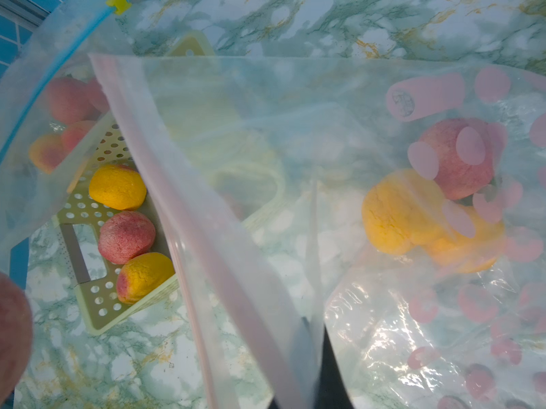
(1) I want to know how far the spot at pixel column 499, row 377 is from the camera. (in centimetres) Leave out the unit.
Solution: 20.1
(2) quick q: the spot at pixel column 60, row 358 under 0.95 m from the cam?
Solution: Yes
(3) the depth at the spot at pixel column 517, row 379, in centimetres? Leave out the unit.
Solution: 19.5
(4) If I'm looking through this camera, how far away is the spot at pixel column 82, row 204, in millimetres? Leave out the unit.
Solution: 360
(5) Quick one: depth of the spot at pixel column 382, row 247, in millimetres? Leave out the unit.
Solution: 234
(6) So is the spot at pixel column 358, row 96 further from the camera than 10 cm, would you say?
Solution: Yes
